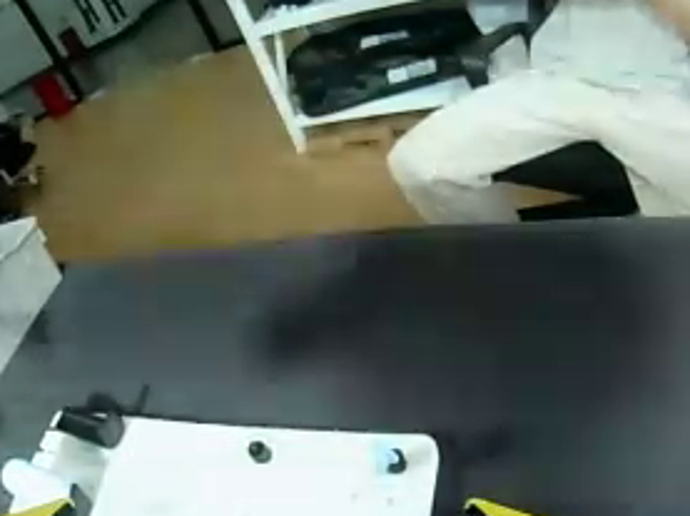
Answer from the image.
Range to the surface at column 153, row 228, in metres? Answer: It's about 2.101 metres away.
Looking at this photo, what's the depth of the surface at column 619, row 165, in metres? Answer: Maybe 0.920 metres.
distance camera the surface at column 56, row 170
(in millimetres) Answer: I'd say 3172 millimetres.
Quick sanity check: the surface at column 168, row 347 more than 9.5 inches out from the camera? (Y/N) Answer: Y
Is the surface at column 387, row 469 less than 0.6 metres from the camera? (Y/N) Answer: Y
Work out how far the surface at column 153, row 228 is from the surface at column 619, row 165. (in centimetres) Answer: roughly 177.6 centimetres
